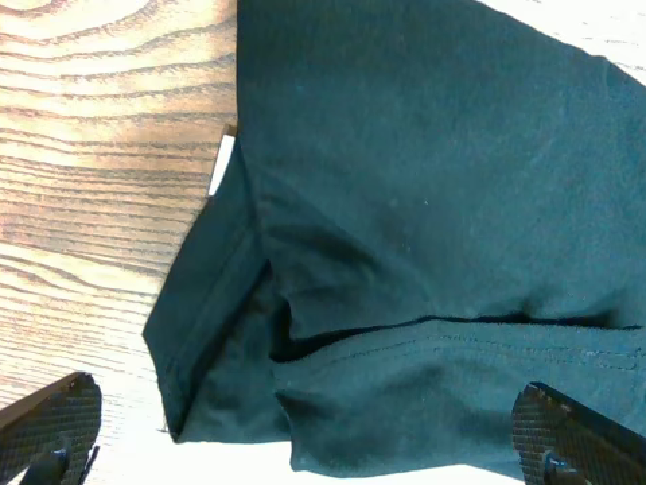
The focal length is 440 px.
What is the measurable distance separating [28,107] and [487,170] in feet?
0.618

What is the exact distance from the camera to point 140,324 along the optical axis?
20.6 centimetres

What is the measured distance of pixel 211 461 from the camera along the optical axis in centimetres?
23.3

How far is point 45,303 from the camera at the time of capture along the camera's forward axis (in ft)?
0.663

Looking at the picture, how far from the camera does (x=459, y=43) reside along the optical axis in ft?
0.537

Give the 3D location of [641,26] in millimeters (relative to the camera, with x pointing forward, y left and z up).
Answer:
(169, -121, 83)

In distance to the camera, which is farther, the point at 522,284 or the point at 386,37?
the point at 522,284

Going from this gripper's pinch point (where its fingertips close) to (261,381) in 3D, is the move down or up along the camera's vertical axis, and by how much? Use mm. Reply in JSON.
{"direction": "down", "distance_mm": 32}

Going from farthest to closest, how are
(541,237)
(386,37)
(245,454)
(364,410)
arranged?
(245,454), (364,410), (541,237), (386,37)

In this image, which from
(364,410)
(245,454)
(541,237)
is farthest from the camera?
(245,454)

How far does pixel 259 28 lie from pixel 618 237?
0.564 ft

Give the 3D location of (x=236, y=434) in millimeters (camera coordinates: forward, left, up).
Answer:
(213, 43, -94)

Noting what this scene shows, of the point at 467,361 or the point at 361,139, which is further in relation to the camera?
the point at 467,361

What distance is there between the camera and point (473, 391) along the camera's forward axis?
0.685 feet

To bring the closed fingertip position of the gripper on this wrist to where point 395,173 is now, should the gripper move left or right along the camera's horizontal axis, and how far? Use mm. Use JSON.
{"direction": "right", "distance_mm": 32}

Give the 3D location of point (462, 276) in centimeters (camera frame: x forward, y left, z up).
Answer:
(19.0, -6.0, -1.5)

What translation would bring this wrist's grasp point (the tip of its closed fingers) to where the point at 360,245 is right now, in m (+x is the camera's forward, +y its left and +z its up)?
(0.093, -0.019, 0.033)

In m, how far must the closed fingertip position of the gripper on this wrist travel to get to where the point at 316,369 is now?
0.109

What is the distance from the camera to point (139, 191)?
0.186 metres

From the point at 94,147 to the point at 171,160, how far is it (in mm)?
32

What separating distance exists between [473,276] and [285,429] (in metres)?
0.114

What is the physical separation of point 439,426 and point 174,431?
0.428 feet

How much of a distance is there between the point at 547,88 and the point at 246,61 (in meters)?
0.116

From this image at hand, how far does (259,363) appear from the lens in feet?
0.674

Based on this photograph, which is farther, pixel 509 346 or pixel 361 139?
pixel 509 346

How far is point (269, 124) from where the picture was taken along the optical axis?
6.77 inches

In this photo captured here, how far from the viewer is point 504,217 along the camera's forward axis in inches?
7.20
